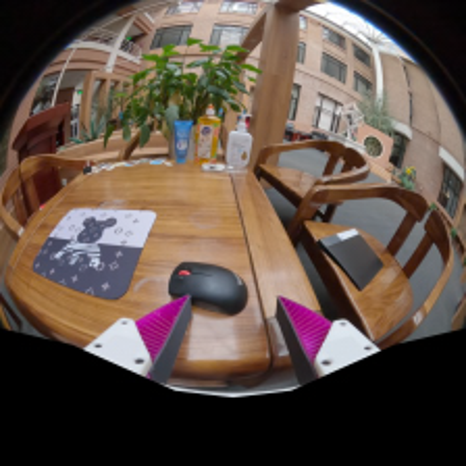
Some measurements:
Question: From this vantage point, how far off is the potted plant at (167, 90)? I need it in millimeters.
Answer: Around 751 mm.

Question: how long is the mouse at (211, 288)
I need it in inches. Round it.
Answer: Around 4 in.

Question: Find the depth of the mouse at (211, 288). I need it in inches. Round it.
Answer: Around 8 in.

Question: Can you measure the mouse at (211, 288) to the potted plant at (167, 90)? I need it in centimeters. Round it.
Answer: Around 110 cm.

